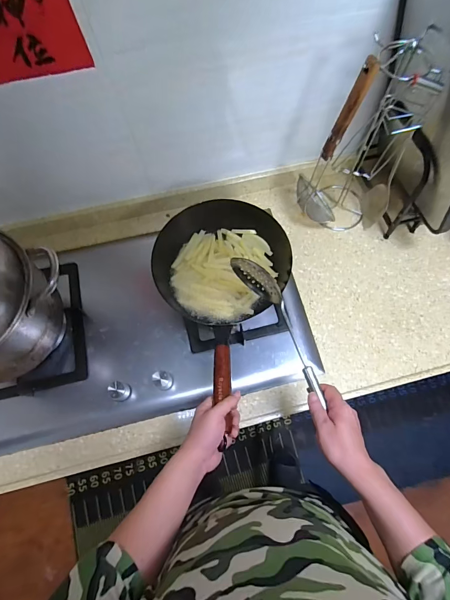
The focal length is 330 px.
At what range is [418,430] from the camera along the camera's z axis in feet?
4.16

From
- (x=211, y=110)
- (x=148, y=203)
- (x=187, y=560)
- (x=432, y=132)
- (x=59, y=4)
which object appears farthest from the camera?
(x=148, y=203)

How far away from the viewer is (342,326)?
2.408 feet

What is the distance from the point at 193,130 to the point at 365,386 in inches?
25.58

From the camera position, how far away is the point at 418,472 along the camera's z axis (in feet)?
4.03

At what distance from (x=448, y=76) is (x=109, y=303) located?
0.75 m

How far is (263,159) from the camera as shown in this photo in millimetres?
816

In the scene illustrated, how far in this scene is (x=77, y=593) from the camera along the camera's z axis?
0.35 m

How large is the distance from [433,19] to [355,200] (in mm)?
383

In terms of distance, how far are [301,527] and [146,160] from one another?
2.361 ft

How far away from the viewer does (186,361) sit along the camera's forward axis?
28.39 inches

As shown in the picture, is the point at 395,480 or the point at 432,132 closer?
the point at 432,132

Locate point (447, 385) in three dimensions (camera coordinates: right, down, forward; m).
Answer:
(0.964, 0.373, 1.365)

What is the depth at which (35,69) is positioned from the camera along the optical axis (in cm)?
53.3

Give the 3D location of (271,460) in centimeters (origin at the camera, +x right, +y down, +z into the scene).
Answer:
(18.8, 64.8, 128.2)

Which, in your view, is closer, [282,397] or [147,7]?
[147,7]

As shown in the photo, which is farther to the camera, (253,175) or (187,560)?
(253,175)

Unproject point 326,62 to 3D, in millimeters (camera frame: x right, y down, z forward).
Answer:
(192, -442, 634)

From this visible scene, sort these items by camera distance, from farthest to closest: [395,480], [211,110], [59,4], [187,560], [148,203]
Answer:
[395,480], [148,203], [211,110], [59,4], [187,560]

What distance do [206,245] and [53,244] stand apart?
1.337 feet

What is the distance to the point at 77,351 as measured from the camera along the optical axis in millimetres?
727

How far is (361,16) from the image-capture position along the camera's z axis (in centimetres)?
57.2

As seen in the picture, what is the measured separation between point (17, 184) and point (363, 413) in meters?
1.41
